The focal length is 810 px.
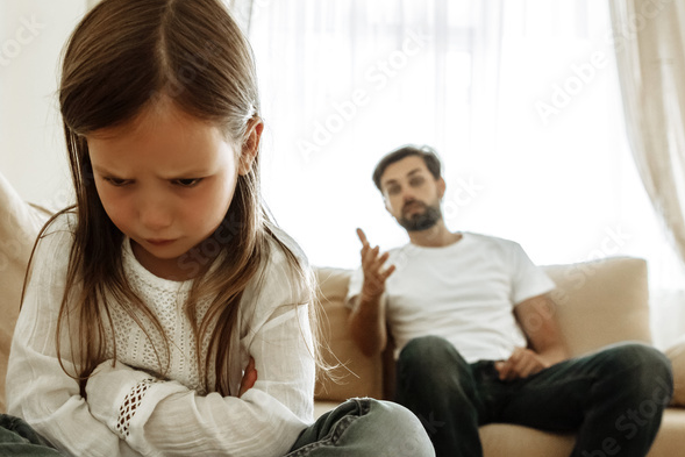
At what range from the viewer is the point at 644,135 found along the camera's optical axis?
11.5 ft

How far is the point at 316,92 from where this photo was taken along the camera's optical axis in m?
3.43

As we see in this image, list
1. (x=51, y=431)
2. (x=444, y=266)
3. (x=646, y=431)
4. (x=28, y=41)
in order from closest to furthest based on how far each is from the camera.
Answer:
(x=51, y=431) → (x=646, y=431) → (x=444, y=266) → (x=28, y=41)

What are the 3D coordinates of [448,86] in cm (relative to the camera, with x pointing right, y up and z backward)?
(44, 60, -351)

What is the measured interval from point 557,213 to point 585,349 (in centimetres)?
123

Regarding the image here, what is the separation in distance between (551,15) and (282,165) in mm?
1325

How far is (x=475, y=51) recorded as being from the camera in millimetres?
3539

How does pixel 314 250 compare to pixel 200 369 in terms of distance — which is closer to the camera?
pixel 200 369

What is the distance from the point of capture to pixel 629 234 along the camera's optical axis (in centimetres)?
352

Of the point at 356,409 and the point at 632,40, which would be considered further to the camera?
the point at 632,40

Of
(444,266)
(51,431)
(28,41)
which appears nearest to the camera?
(51,431)

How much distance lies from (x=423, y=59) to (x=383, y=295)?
1519 millimetres

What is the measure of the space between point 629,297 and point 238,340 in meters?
1.74

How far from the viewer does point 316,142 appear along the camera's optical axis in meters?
3.39

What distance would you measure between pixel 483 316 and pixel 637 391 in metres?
0.57

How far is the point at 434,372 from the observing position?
6.10 feet

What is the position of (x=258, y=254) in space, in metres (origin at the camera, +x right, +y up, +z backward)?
(-0.11, -0.03, -1.04)

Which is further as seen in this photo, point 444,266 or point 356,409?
point 444,266

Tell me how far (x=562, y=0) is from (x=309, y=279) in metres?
2.91

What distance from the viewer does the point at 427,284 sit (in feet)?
7.70

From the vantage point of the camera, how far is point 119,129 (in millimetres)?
858

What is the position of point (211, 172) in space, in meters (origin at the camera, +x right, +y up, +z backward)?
(-0.14, 0.06, -0.89)

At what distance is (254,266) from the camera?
102cm
